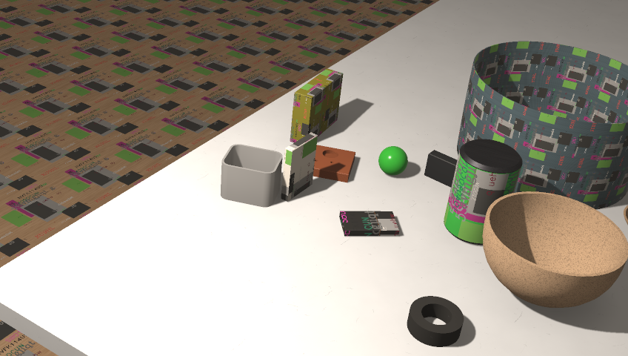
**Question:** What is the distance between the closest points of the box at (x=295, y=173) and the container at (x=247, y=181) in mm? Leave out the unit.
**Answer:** 6

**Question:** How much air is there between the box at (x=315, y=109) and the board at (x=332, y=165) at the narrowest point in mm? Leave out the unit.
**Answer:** 9

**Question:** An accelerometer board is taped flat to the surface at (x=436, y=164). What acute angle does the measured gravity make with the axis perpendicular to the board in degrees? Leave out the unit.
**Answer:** 90

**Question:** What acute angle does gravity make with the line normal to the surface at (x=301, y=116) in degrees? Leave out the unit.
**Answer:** 90

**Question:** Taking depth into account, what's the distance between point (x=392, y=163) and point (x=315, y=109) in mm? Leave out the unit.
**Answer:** 137

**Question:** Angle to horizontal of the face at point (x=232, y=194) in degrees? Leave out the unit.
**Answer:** 90

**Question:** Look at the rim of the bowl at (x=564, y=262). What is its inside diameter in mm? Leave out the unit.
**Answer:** 145

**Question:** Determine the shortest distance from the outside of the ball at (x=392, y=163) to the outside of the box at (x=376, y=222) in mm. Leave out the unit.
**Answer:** 86

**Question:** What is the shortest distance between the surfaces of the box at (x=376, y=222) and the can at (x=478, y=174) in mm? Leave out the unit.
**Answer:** 63

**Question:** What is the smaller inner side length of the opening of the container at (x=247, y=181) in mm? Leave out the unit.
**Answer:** 50

